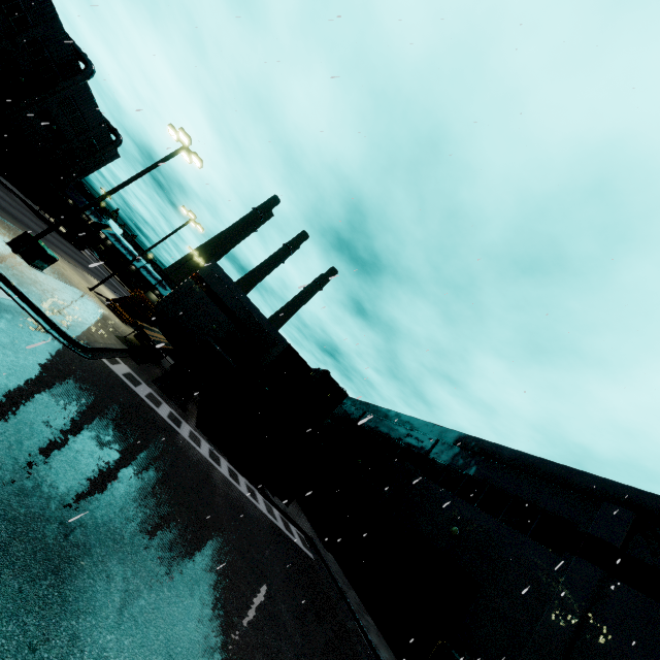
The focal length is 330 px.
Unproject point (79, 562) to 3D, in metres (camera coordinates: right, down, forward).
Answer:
(-3.67, 3.41, 4.84)

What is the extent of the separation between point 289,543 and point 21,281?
15.7m

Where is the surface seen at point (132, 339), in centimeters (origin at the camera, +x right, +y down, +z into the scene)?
(-1423, 71, 2378)

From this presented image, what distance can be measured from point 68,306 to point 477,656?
2240cm

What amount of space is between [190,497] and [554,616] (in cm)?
1302

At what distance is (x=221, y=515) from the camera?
11148 millimetres

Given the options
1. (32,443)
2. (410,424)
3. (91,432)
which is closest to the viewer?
(32,443)

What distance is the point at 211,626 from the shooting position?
20.1 feet

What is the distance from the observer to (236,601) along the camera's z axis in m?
7.55

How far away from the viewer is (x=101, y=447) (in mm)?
8125

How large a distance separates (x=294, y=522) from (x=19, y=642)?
18026mm

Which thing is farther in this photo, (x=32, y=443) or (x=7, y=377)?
(x=7, y=377)

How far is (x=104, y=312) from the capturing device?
2311 cm

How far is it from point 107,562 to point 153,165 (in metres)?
18.4

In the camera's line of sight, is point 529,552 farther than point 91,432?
Yes

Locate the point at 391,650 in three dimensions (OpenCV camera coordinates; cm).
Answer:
(262, 1368, 1409)

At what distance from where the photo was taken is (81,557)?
4945 millimetres

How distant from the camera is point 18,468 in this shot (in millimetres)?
5309

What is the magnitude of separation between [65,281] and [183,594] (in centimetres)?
2121

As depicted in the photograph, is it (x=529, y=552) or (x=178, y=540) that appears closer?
(x=178, y=540)

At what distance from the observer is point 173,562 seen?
22.2 ft

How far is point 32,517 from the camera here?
4.79 meters

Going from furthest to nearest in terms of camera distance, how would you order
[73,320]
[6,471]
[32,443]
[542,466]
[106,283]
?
1. [106,283]
2. [542,466]
3. [73,320]
4. [32,443]
5. [6,471]
